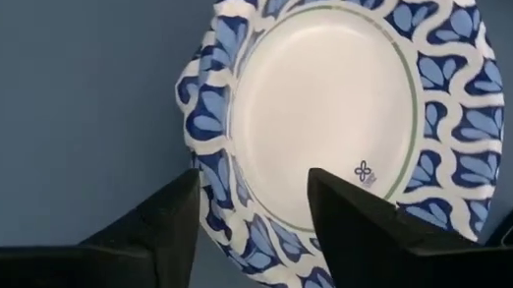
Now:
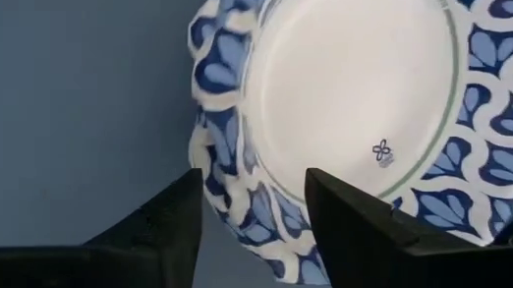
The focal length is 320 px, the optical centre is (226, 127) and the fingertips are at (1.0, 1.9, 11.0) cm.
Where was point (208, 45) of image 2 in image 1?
[195, 100]
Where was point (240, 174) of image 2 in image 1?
[236, 207]
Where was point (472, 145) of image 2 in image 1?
[441, 156]
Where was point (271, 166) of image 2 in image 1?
[264, 199]
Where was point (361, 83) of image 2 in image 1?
[332, 113]
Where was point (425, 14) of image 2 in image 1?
[376, 49]
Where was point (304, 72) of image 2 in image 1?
[281, 111]
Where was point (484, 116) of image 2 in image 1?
[446, 128]
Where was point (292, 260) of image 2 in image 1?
[295, 283]
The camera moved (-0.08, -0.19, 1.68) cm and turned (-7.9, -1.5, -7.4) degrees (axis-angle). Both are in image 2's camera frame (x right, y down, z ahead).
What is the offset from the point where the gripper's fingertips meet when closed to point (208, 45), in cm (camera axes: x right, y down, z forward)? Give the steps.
Same point in image 1: (195, 100)
Lens distortion: small
With the camera's turn undone = (195, 100) rotated by (7.9, 1.5, 7.4) degrees = (210, 52)
Disparity in y = 52 − 45 = 7 px, too small to triangulate
Estimated depth ≈ 10.1 cm
Right of the camera = (x − centre x) × depth ÷ focal length = (208 − 226) × 10.1 ÷ 320 = -0.6 cm
Down from the camera = (y − centre y) × depth ÷ focal length = (45 − 127) × 10.1 ÷ 320 = -2.6 cm
From the fingertips = (right, down, depth) − fingertips = (-0.6, -2.6, 10.1) − (1.0, 1.9, 11.0) = (-1.6, -4.5, -0.9) cm
Is that point where the fingertips would close? no
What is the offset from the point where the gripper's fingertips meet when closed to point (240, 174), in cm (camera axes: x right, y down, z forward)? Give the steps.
Same point in image 1: (236, 207)
Lens distortion: small
With the camera's turn undone = (236, 207) rotated by (7.9, 1.5, 7.4) degrees = (237, 163)
Disparity in y = 163 − 174 = -11 px
Pixels from centre = 163 − 127 = 36 px
Depth = (focal length × move down − pixels from centre × move ahead) ÷ disparity = (320 × (-0.19) − 36 × 1.68) ÷ (-11) = (-60.8 − 60.48) ÷ (-11) = -121.28 ÷ (-11) = 11.0 cm
Right of the camera = (x − centre x) × depth ÷ focal length = (240 − 226) × 11.0 ÷ 320 = 0.5 cm
Down from the camera = (y − centre y) × depth ÷ focal length = (174 − 127) × 11.0 ÷ 320 = 1.6 cm
From the fingertips = (right, down, depth) − fingertips = (0.5, 1.6, 11.0) − (1.0, 1.9, 11.0) = (-0.5, -0.3, 0.0) cm
Is that point where the fingertips would close? yes
